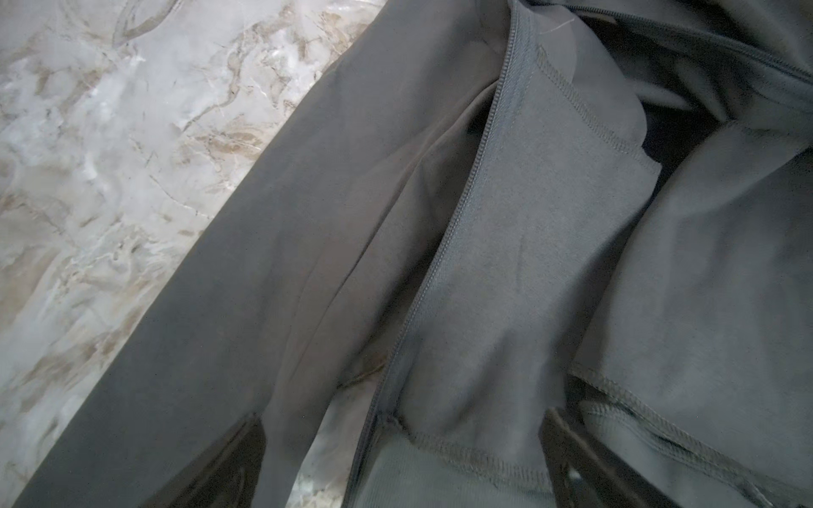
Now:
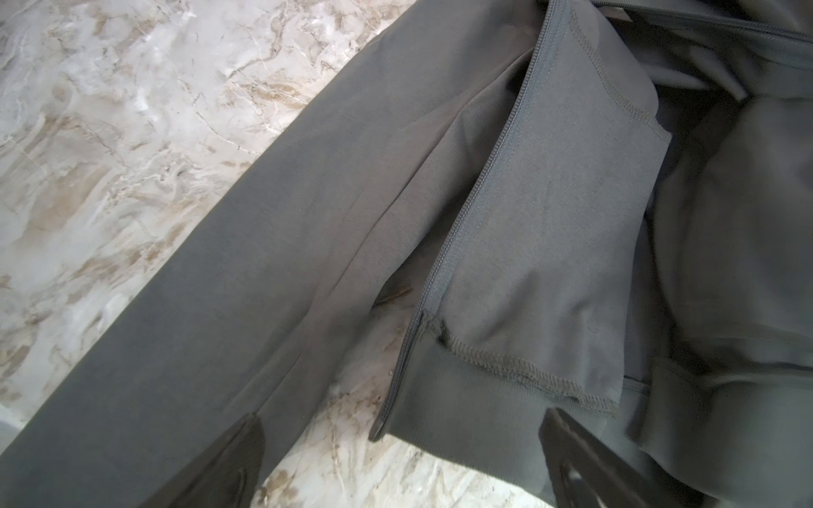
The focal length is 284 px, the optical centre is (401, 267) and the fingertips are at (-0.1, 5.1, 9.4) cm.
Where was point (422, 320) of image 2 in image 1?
[377, 421]
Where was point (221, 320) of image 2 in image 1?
[179, 416]
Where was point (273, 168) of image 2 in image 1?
[226, 234]
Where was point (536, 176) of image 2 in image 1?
[506, 234]
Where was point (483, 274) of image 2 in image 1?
[449, 353]
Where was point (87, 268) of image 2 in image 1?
[40, 369]
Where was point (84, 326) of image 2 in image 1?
[39, 436]
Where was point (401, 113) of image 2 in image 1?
[361, 156]
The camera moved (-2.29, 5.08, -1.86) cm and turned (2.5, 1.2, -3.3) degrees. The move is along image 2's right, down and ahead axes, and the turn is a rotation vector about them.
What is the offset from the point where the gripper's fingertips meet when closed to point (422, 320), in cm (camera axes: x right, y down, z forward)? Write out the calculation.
In image 1: (377, 421)
Lens distortion: small
Corrected for the turn = (377, 421) rotated by (-2.5, -1.2, 3.3) degrees = (361, 436)
Disparity in y = 436 - 320 = 116 px
Pixels from centre = 436 - 267 = 169 px
Depth = (focal length * move down - pixels from centre * move ahead) / disparity = (284 * 5.08 - 169 * (-1.86)) / 116 = (1442.72 - (-314.34)) / 116 = 1757.06 / 116 = 15.1 cm
Right of the camera: about 1.1 cm
Down from the camera: about 2.6 cm
Offset = (right, down, depth) - fingertips = (1.1, 2.6, 15.1) - (-0.1, 5.1, 9.4) = (1.2, -2.5, 5.7) cm
Between the fingers? no
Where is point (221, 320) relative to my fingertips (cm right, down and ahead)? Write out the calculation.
In image 1: (179, 416)
Lens distortion: small
Corrected for the turn = (179, 416) rotated by (-2.5, -1.2, 3.3) degrees = (155, 421)
Disparity in y = 421 - 320 = 101 px
Pixels from centre = 421 - 267 = 154 px
Depth = (focal length * move down - pixels from centre * move ahead) / disparity = (284 * 5.08 - 154 * (-1.86)) / 101 = (1442.72 - (-286.44)) / 101 = 1729.16 / 101 = 17.1 cm
Right of the camera: about -10.8 cm
Down from the camera: about 3.0 cm
Offset = (right, down, depth) - fingertips = (-10.8, 3.0, 17.1) - (-0.1, 5.1, 9.4) = (-10.7, -2.1, 7.7) cm
Between the fingers? no
